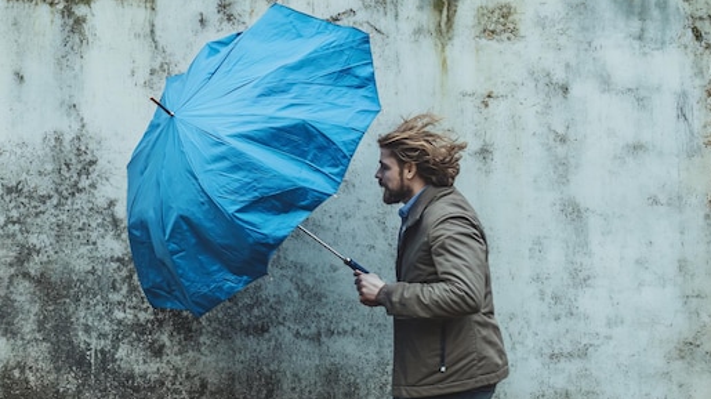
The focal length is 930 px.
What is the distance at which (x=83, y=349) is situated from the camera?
180 inches

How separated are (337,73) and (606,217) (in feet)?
5.87

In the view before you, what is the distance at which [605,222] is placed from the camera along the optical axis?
4711 mm

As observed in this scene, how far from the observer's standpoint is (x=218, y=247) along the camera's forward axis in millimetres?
3444

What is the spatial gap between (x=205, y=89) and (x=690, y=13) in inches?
102

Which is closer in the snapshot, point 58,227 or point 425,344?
point 425,344

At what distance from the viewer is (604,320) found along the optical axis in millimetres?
4687

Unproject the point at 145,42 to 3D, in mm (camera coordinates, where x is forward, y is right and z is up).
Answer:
(4642, -1046, 785)

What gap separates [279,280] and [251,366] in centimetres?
45

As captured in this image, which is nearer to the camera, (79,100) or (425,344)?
(425,344)

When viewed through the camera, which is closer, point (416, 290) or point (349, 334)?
point (416, 290)

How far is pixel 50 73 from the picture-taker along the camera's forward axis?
461cm

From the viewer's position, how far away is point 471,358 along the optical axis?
11.1 feet

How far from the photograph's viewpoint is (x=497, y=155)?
185 inches

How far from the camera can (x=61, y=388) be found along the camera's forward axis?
456cm

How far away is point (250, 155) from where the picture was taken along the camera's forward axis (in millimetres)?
3428

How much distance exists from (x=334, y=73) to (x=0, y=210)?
1986mm

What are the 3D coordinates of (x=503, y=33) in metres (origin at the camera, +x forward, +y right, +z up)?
(4.73, 0.74, 0.83)

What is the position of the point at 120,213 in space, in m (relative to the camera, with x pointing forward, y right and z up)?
(4.64, -1.17, -0.07)

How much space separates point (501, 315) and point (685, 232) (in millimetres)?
1017

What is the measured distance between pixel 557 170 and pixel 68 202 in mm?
2442
